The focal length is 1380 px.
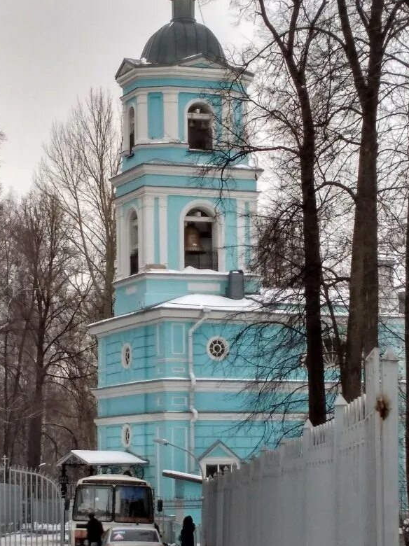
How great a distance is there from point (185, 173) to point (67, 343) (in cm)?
1808

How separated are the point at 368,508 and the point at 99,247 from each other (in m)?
56.1

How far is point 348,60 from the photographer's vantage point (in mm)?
20075

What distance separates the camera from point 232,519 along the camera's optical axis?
97.0 feet

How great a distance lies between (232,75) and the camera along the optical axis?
2458 centimetres

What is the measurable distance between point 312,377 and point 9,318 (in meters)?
40.8

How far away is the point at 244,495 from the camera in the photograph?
26.3 metres

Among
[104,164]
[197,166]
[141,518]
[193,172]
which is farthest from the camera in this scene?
[104,164]

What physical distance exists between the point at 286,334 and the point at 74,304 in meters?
40.3

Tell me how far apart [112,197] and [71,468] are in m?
13.7

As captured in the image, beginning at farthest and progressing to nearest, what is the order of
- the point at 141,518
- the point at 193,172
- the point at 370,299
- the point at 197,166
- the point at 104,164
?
the point at 104,164 > the point at 193,172 > the point at 141,518 > the point at 197,166 > the point at 370,299

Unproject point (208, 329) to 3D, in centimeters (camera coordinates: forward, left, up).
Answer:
(5441, -15, -222)

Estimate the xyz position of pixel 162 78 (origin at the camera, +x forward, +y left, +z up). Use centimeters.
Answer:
(5391, 165, 755)

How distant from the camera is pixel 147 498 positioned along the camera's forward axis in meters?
38.6

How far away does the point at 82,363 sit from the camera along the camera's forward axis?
225 ft

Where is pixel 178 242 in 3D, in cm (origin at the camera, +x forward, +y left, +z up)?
(5406, 103, 119)

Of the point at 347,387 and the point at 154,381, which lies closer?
the point at 347,387

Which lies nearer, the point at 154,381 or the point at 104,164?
the point at 154,381

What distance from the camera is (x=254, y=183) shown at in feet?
183

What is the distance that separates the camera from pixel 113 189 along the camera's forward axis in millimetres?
60977

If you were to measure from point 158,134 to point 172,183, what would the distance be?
208cm

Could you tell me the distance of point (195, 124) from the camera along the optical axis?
54.4 metres
